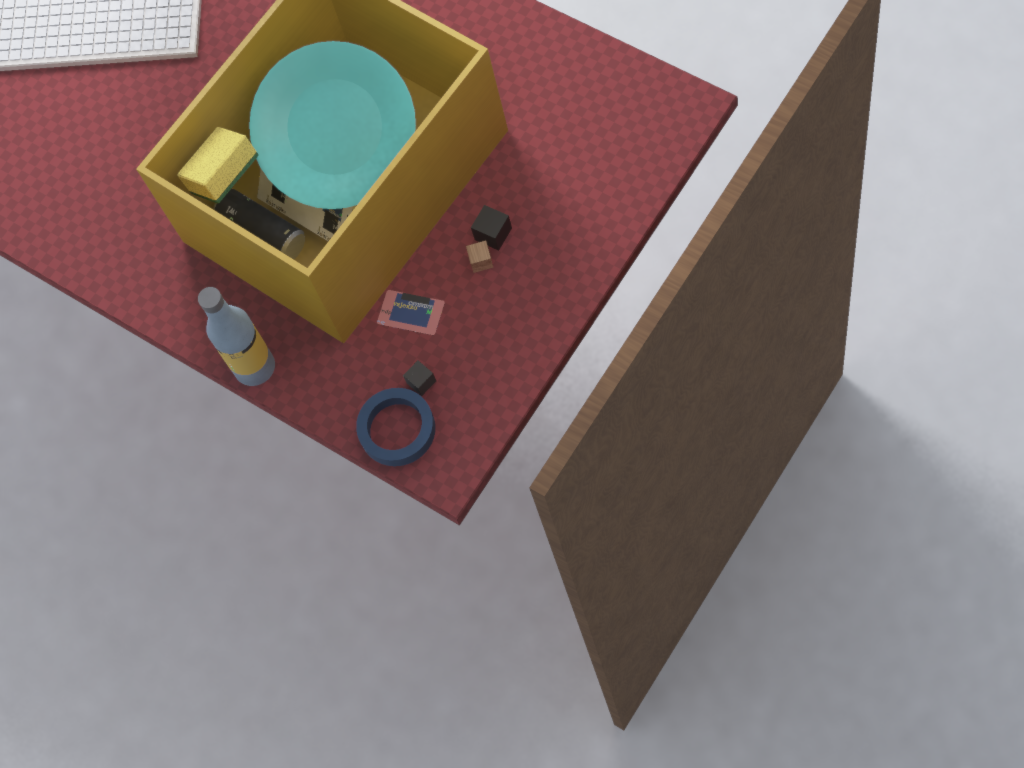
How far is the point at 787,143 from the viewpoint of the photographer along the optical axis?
2218 mm

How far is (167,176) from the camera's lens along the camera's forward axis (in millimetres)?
2560

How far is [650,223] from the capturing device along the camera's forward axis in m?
2.62

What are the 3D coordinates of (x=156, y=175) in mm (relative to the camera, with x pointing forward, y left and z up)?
(2494, 477, 280)

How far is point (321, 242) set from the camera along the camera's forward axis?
2671mm

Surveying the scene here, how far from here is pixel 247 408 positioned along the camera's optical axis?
3.51 m

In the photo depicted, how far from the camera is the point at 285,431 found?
3.48m

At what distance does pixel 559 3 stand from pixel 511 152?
3.816 feet

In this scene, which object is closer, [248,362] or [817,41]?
[248,362]

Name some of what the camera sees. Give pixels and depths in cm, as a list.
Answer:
- bottle (236,339): 247.0 cm

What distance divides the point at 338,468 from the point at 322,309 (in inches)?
38.01

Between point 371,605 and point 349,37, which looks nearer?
point 349,37

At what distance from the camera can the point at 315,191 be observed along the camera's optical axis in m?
2.56

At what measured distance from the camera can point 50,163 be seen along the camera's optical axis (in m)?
2.78

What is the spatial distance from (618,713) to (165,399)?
1089mm

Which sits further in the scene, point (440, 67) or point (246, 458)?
point (246, 458)

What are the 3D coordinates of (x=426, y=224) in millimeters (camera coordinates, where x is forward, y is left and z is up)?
(2635, 121, 226)

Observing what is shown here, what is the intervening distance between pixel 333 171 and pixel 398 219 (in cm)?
11.7
